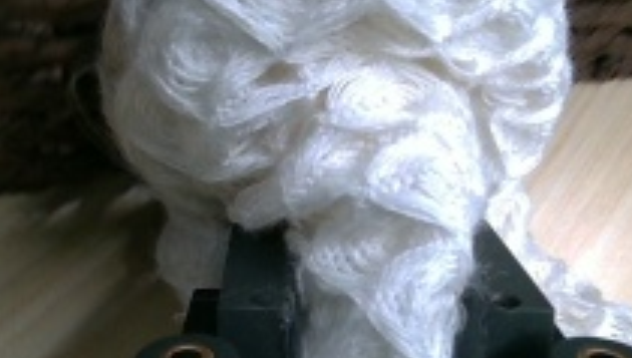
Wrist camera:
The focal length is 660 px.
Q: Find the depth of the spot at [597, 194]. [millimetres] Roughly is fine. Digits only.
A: 166
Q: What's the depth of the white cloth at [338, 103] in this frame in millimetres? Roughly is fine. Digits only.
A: 74
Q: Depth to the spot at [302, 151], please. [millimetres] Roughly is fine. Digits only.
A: 75
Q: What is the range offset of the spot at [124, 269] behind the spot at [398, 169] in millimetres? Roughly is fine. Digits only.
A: 59
